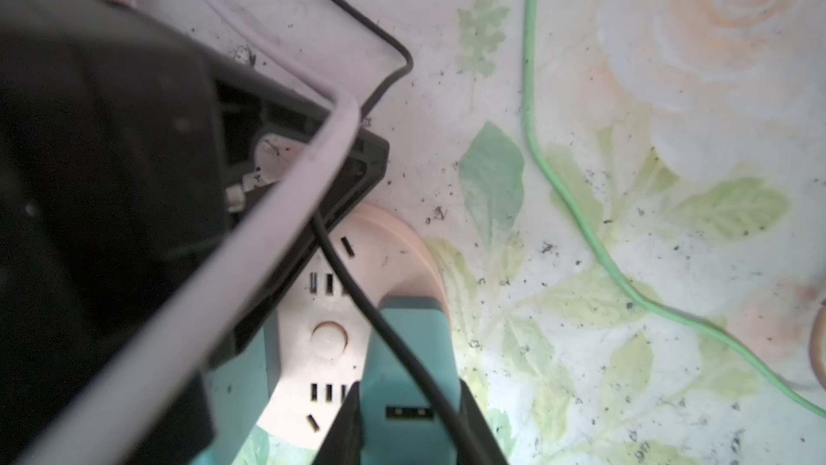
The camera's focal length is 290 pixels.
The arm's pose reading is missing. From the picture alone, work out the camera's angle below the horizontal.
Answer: around 78°
